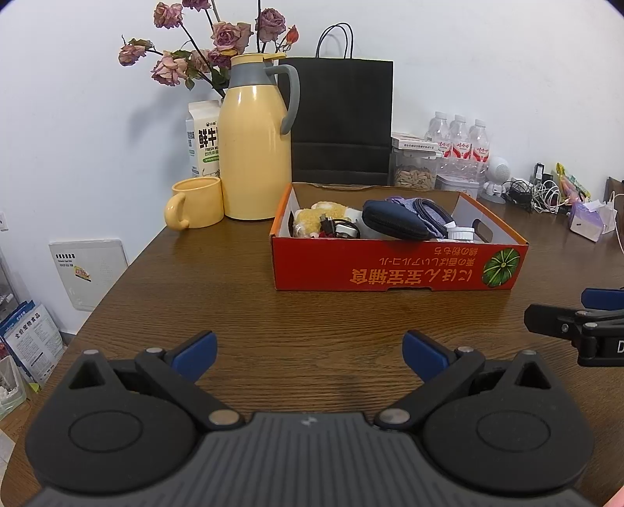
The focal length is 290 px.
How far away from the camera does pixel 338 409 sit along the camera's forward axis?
0.205 metres

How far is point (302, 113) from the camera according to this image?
0.582 metres

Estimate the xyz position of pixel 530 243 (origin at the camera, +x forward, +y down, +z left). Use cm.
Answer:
(47.5, -3.5, -45.4)

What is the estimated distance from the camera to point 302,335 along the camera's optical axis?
0.279m

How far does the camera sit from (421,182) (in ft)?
2.065

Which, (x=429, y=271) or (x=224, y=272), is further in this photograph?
(x=224, y=272)

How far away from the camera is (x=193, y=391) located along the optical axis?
6.9cm

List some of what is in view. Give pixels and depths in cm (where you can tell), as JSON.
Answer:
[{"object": "yellow mug", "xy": [197, 203], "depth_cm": 48.7}, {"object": "dark blue zip pouch", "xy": [394, 224], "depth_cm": 28.1}, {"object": "tissue pack", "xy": [589, 222]}, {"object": "red cardboard box", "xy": [394, 267], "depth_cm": 31.9}, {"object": "black paper bag", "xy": [343, 121], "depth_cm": 58.6}, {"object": "milk carton", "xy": [203, 142], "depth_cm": 53.6}]

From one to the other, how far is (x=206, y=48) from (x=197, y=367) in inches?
30.88

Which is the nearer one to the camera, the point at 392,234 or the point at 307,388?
the point at 307,388

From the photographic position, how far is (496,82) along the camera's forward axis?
1.956 ft

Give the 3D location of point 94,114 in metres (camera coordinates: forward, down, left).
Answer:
(0.626, -0.448, 0.664)

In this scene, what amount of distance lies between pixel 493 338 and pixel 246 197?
0.448 metres

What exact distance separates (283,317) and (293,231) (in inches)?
5.43

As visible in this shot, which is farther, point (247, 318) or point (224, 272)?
point (224, 272)

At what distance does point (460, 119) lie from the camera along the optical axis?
644mm

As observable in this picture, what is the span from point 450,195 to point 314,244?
13.51 inches

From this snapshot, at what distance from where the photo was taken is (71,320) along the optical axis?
102.4cm
